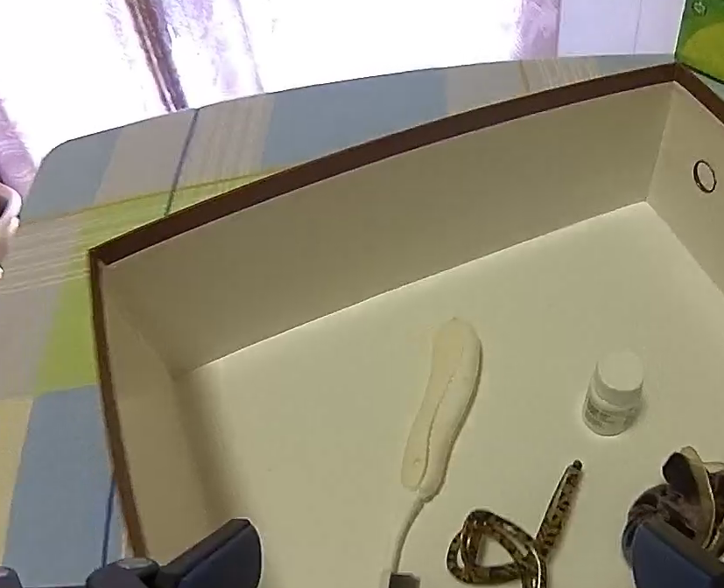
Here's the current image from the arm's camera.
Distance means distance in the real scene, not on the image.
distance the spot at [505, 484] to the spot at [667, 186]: 23 cm.
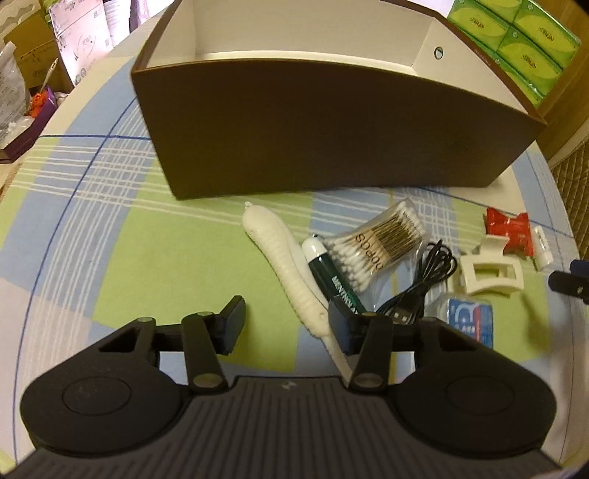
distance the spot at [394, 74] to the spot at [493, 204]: 23 cm.
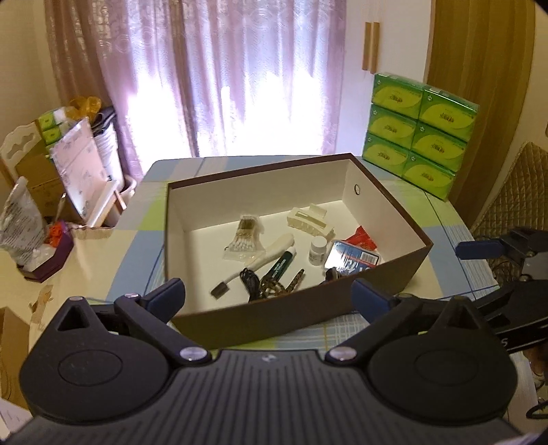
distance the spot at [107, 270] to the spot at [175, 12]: 130 cm.
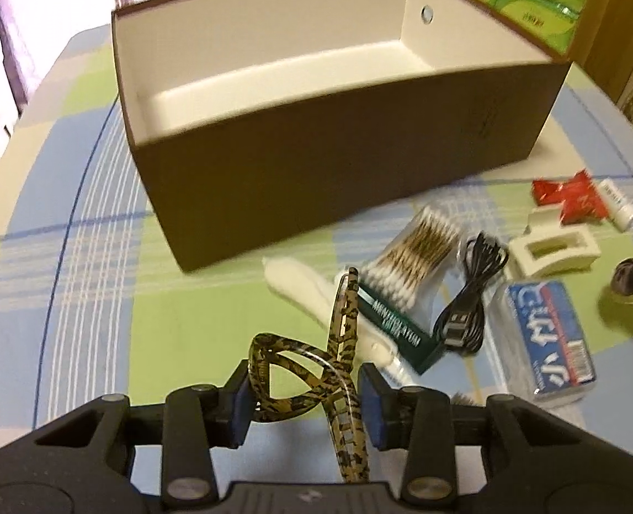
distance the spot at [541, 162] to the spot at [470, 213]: 12 cm.
